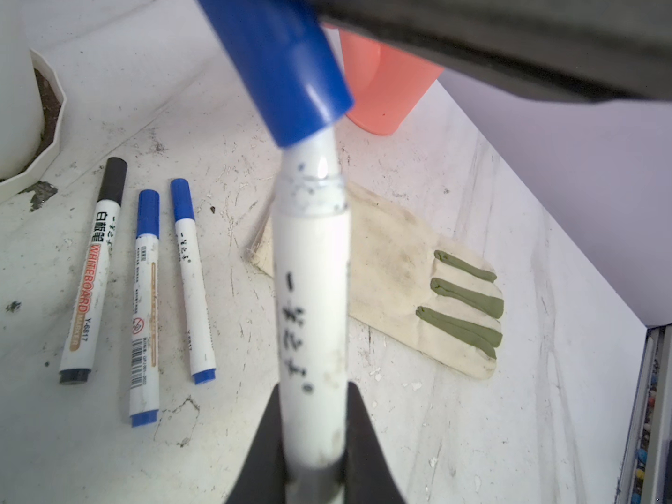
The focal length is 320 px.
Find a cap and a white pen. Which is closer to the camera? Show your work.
Cap: pixel (149, 198), depth ≈ 22.4 cm
White pen: pixel (77, 362), depth ≈ 16.3 cm
Compare the depths: 16.3 < 22.4
Answer: white pen
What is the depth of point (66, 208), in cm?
20.9
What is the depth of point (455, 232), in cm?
37.3
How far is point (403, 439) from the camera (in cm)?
22.9
